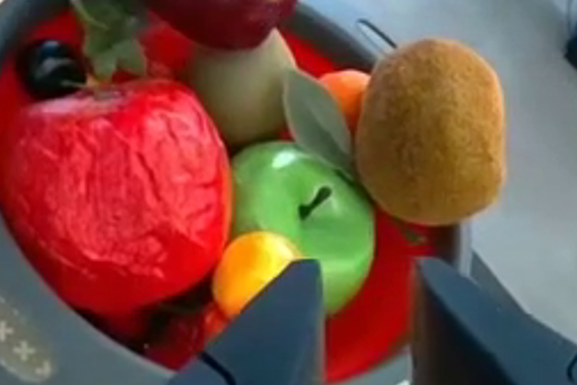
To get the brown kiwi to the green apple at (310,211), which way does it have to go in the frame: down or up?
Down.
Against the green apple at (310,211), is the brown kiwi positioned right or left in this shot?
Right.
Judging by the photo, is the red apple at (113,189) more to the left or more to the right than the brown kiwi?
Left.
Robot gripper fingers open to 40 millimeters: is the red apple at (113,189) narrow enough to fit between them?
No.
